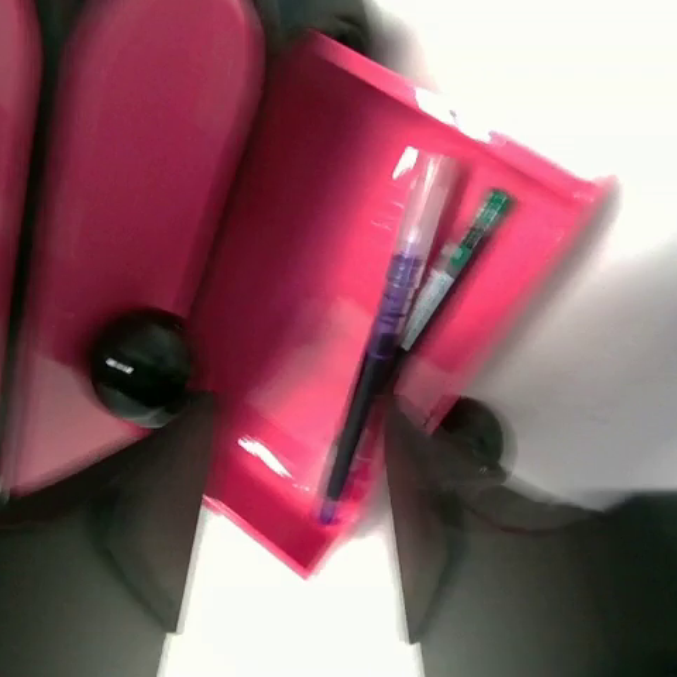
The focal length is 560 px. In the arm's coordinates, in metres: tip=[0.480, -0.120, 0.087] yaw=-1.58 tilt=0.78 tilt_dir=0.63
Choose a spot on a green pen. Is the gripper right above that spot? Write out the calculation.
Green pen: at (499, 203)
Going straight down, the gripper lands at: (370, 360)
Error right in the picture ≈ 0.036 m
Error up in the picture ≈ 0.052 m
Picture right, in the arm's axes = (cos(yaw), sin(yaw)) = (cos(-1.58), sin(-1.58)) = (-0.009, -1.000)
Picture up, in the arm's axes = (-sin(yaw), cos(yaw)) = (1.000, -0.009)
Move = error right × picture right + error up × picture up = 0.036 × (-0.009, -1.000) + 0.052 × (1.000, -0.009) = (0.052, -0.036) m
Target = tip + move = (0.480, -0.120) + (0.052, -0.036) = (0.532, -0.156) m
Length of the move = √(0.052² + (-0.036)²) = 0.063 m
Lined up (within 0.02 m)? 0.063 ≥ 0.02, so no
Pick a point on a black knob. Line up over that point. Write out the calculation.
Black knob: at (138, 353)
Going straight down, the gripper lands at: (370, 360)
Error right in the picture ≈ -0.028 m
Error up in the picture ≈ 0.018 m
Picture right, in the arm's axes = (cos(yaw), sin(yaw)) = (cos(-1.58), sin(-1.58)) = (-0.009, -1.000)
Picture up, in the arm's axes = (-sin(yaw), cos(yaw)) = (1.000, -0.009)
Move = error right × picture right + error up × picture up = -0.028 × (-0.009, -1.000) + 0.018 × (1.000, -0.009) = (0.018, 0.028) m
Target = tip + move = (0.480, -0.120) + (0.018, 0.028) = (0.498, -0.092) m
Length of the move = √(0.018² + 0.028²) = 0.033 m
Lined up before the move (within 0.02 m)? 0.033 ≥ 0.02, so no
